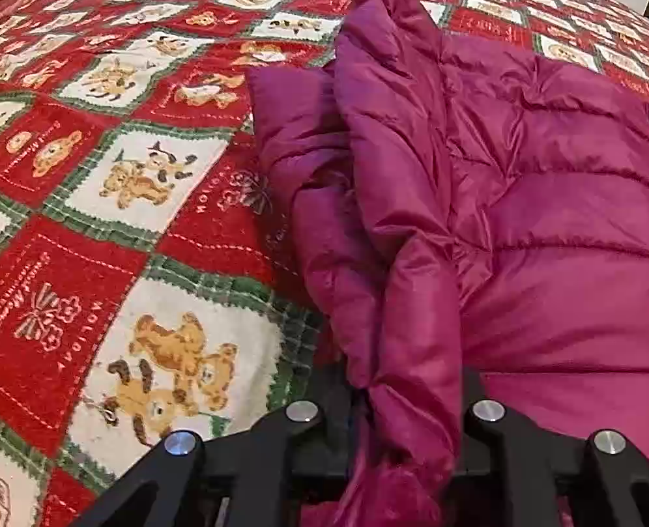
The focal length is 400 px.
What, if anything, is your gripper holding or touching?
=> A fold of the magenta puffer garment
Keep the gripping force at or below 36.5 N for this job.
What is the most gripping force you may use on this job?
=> I may use at most 36.5 N of gripping force.
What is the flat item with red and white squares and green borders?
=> A patchwork-style bedspread or blanket
Compute the depth of point (487, 187) in camera coordinates. No need to be exact.
=> 0.15m
How do point (299, 28) and the patchwork bedspread at pixel (60, 184) compare, which is closer to the camera?
=> The patchwork bedspread at pixel (60, 184)
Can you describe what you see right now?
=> A shiny magenta quilted puffer garment lies bunched up between black gripper fingers, on a red, white and green patchwork-style cover decorated with teddy bears.
Tell me the distance from the viewpoint to point (458, 95). No need to be exact.
=> 0.17m
